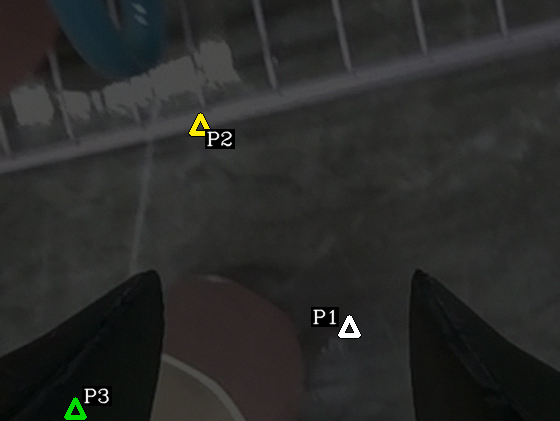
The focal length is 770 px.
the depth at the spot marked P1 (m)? Relative to the camera, the spot marked P1 sits at a depth of 0.325 m.
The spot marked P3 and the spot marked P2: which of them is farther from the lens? Between the spot marked P3 and the spot marked P2, the greater distance from the camera belongs to the spot marked P2.
